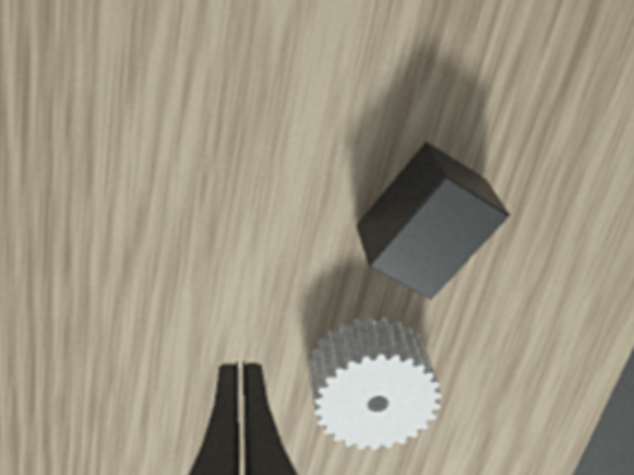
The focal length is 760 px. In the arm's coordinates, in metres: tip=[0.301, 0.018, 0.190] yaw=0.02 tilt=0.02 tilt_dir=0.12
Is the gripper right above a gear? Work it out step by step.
Gear: at (372, 383)
Spot straight below the gripper: (229, 135)
Error right in the image ≈ 0.049 m
Error up in the image ≈ -0.091 m
Image right, in the arm's axes = (cos(yaw), sin(yaw)) = (cos(0.02), sin(0.02)) = (1.000, 0.020)
Image up, in the arm's axes = (-sin(yaw), cos(yaw)) = (-0.020, 1.000)
Move = error right × image right + error up × image up = 0.049 × (1.000, 0.020) + (-0.091) × (-0.020, 1.000) = (0.051, -0.090) m
Goal = tip + move = (0.301, 0.018) + (0.051, -0.090) = (0.352, -0.072) m
Length of the move = √(0.051² + (-0.090)²) = 0.103 m
Lined up (within 0.02 m)? 0.103 ≥ 0.02, so no
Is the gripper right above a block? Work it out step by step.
Block: at (429, 220)
Spot straight below the gripper: (229, 135)
Error right in the image ≈ 0.062 m
Error up in the image ≈ -0.019 m
Image right, in the arm's axes = (cos(yaw), sin(yaw)) = (cos(0.02), sin(0.02)) = (1.000, 0.020)
Image up, in the arm's axes = (-sin(yaw), cos(yaw)) = (-0.020, 1.000)
Move = error right × image right + error up × image up = 0.062 × (1.000, 0.020) + (-0.019) × (-0.020, 1.000) = (0.062, -0.018) m
Goal = tip + move = (0.301, 0.018) + (0.062, -0.018) = (0.363, 0.000) m
Length of the move = √(0.062² + (-0.018)²) = 0.065 m
Lined up (within 0.02 m)? 0.065 ≥ 0.02, so no
